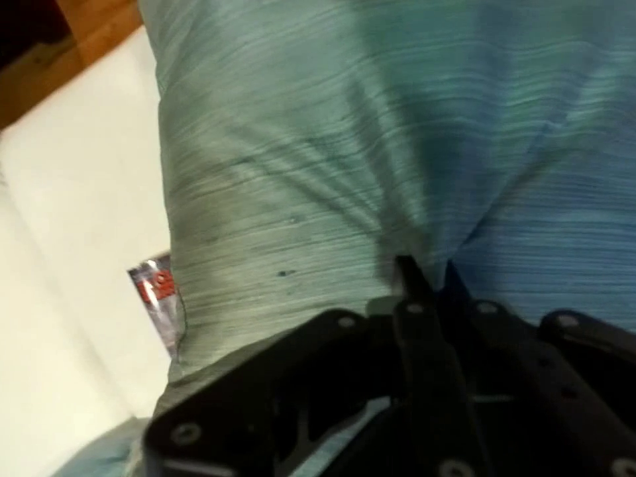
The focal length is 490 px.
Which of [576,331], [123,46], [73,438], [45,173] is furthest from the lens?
[73,438]

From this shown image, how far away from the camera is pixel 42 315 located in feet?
2.183

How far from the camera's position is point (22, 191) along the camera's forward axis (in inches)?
25.08

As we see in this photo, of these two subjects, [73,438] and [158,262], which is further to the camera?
[73,438]

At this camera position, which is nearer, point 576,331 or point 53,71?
point 576,331

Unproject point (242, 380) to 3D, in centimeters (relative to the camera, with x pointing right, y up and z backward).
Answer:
(-1.5, -2.9, -9.9)

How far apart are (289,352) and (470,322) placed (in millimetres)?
47

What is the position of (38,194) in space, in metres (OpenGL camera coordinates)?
(-0.355, 0.056, -0.629)

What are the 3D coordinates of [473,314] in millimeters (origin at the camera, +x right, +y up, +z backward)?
(40, -20, -125)

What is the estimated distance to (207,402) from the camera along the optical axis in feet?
0.305

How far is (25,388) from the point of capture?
69.5 cm

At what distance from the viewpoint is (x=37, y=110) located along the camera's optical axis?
0.617 metres

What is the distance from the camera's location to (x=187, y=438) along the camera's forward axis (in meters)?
0.084

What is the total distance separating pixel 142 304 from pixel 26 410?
27.3 cm

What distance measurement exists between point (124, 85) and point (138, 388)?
1.251 feet

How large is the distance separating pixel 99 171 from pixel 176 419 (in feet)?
1.871

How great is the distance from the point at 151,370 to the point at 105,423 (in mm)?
111

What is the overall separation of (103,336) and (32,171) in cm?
22.9

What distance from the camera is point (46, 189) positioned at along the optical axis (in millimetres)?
624

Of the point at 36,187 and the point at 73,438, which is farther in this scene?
the point at 73,438

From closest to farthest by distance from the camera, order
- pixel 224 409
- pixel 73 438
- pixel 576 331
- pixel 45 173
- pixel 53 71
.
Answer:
pixel 224 409 < pixel 576 331 < pixel 45 173 < pixel 73 438 < pixel 53 71

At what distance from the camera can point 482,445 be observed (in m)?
0.073

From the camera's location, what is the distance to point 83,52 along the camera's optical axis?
44.52 inches
